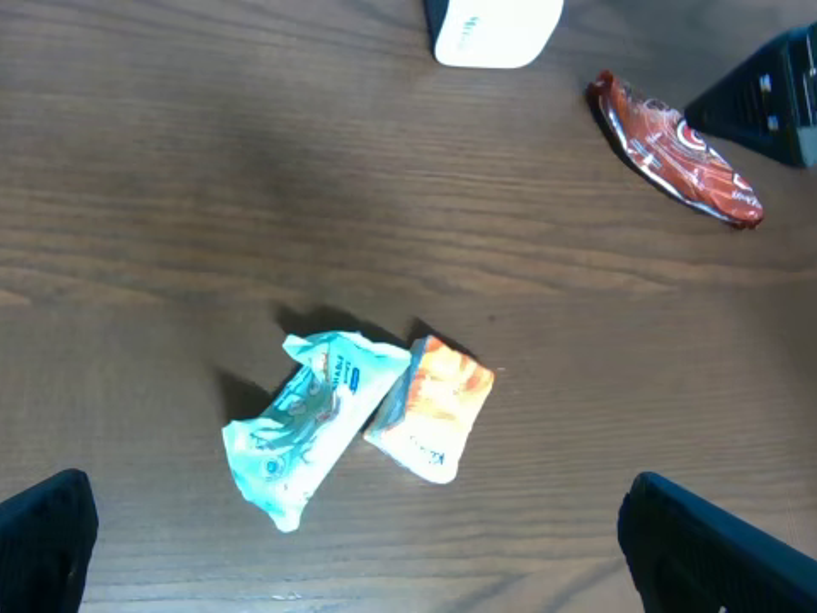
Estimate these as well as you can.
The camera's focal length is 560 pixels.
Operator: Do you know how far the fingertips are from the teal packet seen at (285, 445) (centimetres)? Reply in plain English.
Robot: Estimated at 20.8 cm.
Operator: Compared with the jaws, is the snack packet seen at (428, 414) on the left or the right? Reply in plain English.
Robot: My answer: right.
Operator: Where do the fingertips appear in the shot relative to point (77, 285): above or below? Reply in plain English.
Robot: In the shot, the fingertips are below point (77, 285).
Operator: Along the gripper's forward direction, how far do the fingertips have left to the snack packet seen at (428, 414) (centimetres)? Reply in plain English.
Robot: Estimated 18.9 cm.
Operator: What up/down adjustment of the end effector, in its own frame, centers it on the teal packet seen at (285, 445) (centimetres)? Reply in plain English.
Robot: The gripper's vertical error to the teal packet seen at (285, 445), expressed in its own frame, is 12.5 cm down.
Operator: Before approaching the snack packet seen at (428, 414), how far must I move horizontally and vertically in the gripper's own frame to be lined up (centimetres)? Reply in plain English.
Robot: You'd move 4.2 cm to the right and 12.4 cm down.
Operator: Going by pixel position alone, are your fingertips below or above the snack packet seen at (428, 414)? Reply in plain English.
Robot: The fingertips appear below the snack packet seen at (428, 414) in the frame.
